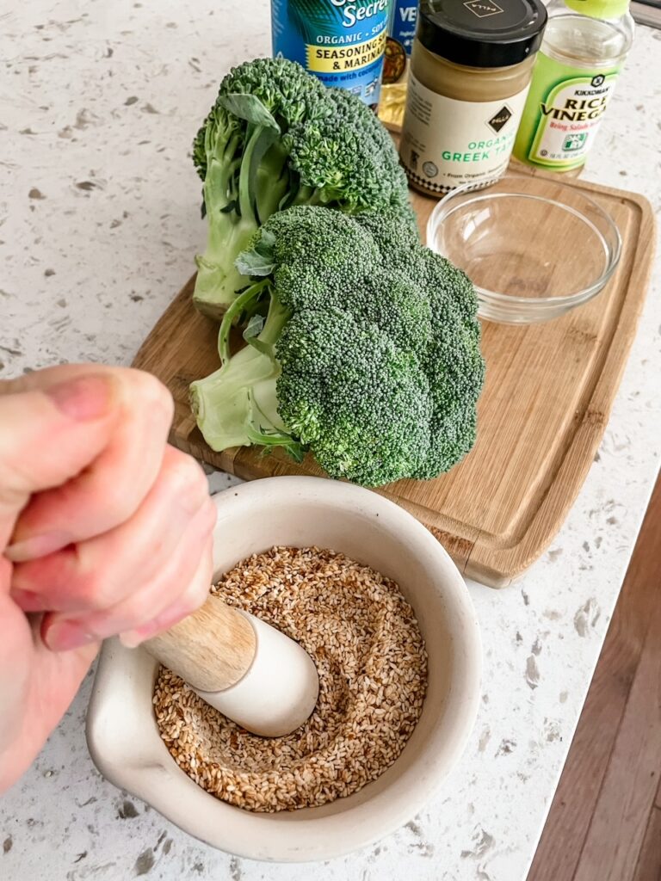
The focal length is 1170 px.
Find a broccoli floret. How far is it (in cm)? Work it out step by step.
Position in the image: (347, 352)
Opposite edges: (244, 291), (474, 428)
Apparent size = √((474 − 244)² + (428 − 291)²) = 268 px
True size ≈ 12.6 cm
Distance = focal length × true size / apparent size = 1170 × 12.6 / 268 = 55.0 cm
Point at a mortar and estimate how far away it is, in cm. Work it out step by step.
Position in the image: (431, 736)
Opposite edges: (180, 826), (429, 532)
Apparent size = √((429 − 180)² + (826 − 532)²) = 385 px
True size ≈ 15.7 cm
Distance = focal length × true size / apparent size = 1170 × 15.7 / 385 = 47.7 cm
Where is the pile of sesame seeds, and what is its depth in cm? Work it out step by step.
Position in the image: (349, 685)
Opposite edges: (227, 801), (383, 576)
Apparent size = √((383 − 227)² + (801 − 576)²) = 274 px
True size ≈ 12.0 cm
Distance = focal length × true size / apparent size = 1170 × 12.0 / 274 = 51.2 cm
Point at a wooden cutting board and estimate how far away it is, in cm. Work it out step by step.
Position in the image: (511, 409)
Opposite edges: (176, 445), (614, 392)
Apparent size = √((614 − 176)² + (445 − 392)²) = 441 px
True size ≈ 22.8 cm
Distance = focal length × true size / apparent size = 1170 × 22.8 / 441 = 60.5 cm
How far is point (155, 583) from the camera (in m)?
0.39
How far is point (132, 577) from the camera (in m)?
0.38
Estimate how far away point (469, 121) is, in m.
0.66
